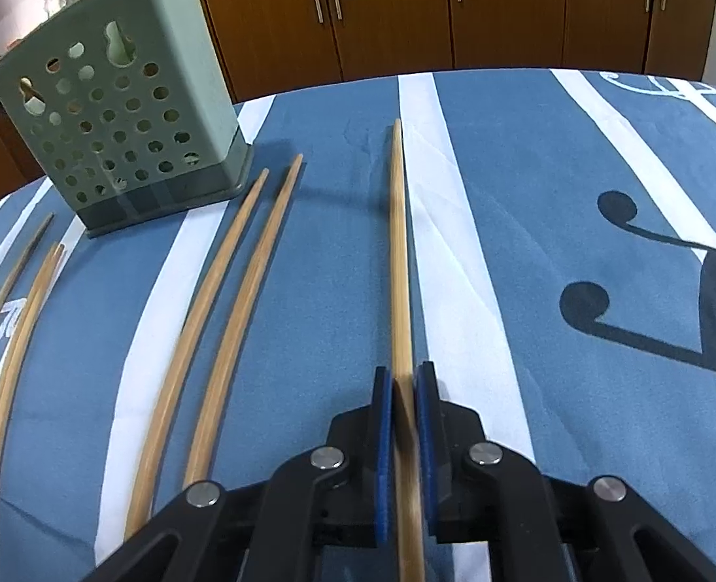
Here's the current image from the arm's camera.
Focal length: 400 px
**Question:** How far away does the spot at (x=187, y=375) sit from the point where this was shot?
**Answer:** About 0.149 m.

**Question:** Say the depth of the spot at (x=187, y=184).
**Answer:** About 0.214 m.

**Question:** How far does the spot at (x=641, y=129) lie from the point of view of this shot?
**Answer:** About 0.207 m.

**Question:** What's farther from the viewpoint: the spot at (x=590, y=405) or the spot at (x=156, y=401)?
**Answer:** The spot at (x=156, y=401).

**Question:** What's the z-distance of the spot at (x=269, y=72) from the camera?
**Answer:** About 1.175 m.

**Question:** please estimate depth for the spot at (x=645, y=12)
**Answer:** About 0.910 m.

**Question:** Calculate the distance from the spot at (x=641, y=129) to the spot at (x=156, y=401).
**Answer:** About 0.321 m.

